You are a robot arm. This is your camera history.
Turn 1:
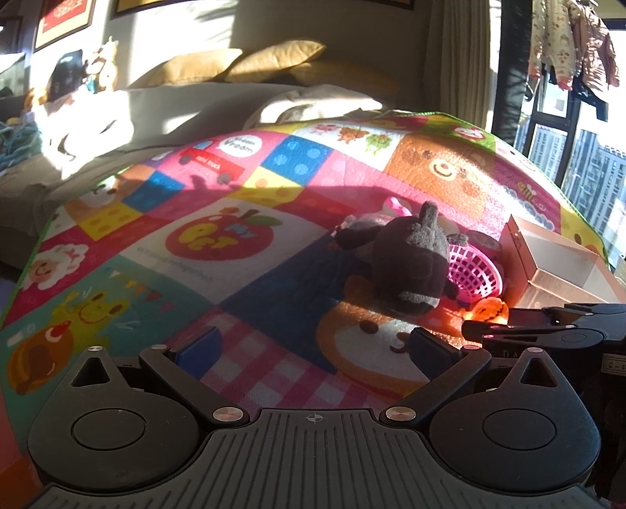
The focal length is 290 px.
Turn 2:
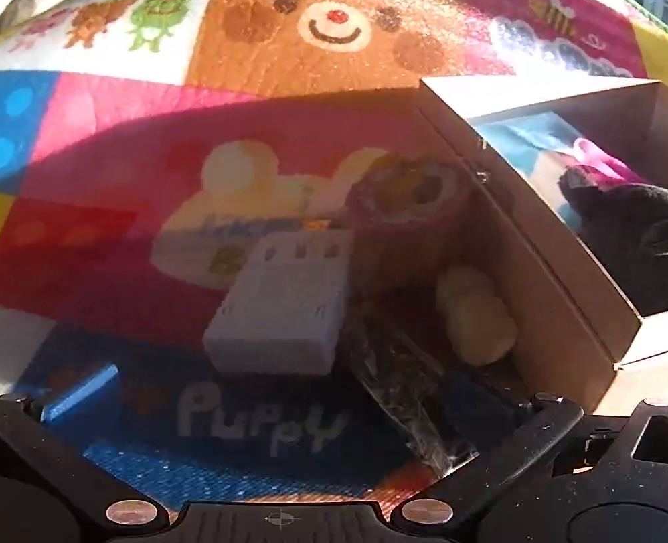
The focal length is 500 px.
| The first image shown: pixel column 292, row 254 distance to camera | 12.5 in |
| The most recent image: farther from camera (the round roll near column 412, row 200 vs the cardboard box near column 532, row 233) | the round roll |
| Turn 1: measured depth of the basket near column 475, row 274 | 9.9 in |
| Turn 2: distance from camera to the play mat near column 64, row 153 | 11.7 in |
